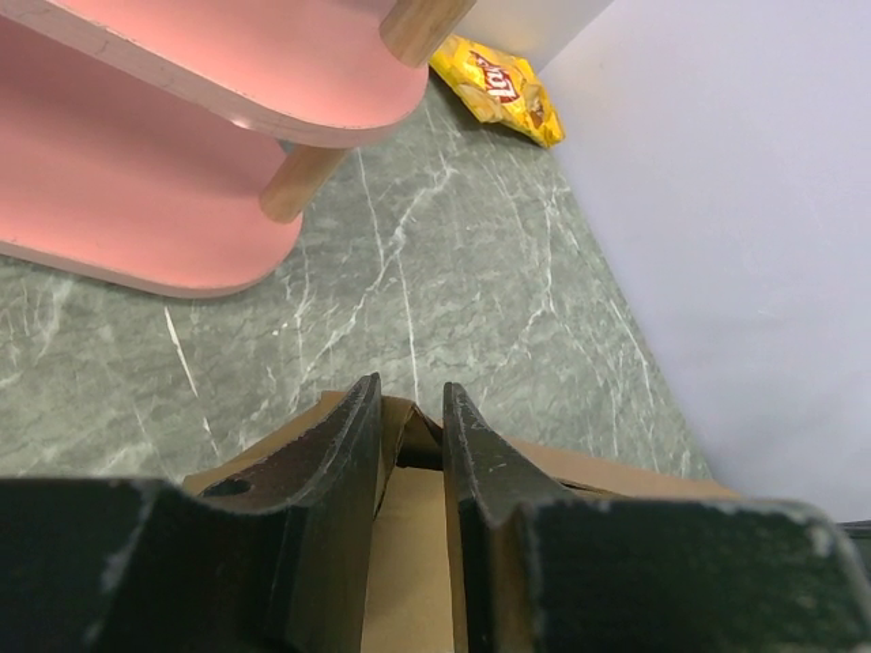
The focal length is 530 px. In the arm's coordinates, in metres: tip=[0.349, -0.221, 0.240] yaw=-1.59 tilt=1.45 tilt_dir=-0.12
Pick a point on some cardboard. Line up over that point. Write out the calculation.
Cardboard: pixel (410, 581)
Spot straight below the gripper: (183, 519)
Error right in the image ≈ 0.034 m
Error up in the image ≈ -0.043 m
Image right, in the arm's axes = (cos(yaw), sin(yaw)) = (cos(-1.59), sin(-1.59)) = (-0.019, -1.000)
Image up, in the arm's axes = (-sin(yaw), cos(yaw)) = (1.000, -0.019)
Move = error right × image right + error up × image up = 0.034 × (-0.019, -1.000) + (-0.043) × (1.000, -0.019) = (-0.044, -0.033) m
Goal = tip + move = (0.349, -0.221) + (-0.044, -0.033) = (0.305, -0.254) m
Length of the move = √((-0.044)² + (-0.033)²) = 0.055 m
Lined up before the move (within 0.02 m)? 0.055 ≥ 0.02, so no
